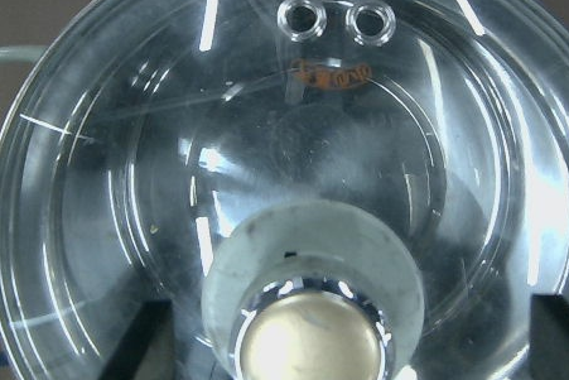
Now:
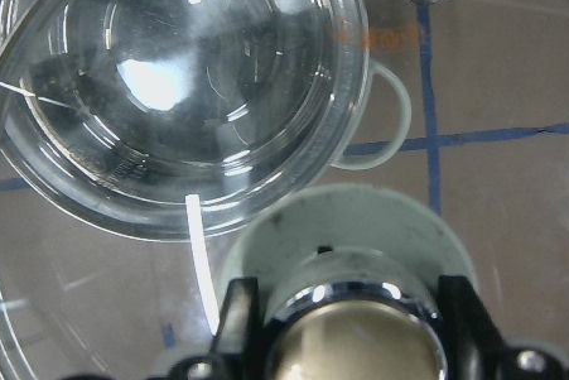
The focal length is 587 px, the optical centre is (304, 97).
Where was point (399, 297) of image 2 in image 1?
moved
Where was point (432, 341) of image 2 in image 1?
moved
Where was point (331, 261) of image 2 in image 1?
moved
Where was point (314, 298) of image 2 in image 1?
moved
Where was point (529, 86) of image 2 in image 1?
out of view
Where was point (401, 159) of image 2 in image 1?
out of view
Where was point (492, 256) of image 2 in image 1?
out of view
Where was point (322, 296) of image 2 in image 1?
moved
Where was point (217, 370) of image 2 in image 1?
on the gripper
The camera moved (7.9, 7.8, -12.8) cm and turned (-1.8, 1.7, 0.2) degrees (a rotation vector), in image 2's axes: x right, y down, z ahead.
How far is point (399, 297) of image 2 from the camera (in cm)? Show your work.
Same point in image 1: it moved, so can't triangulate
Estimated depth ≈ 13.0 cm
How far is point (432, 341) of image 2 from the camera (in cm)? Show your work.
Same point in image 1: it moved, so can't triangulate
Estimated depth ≈ 12.8 cm
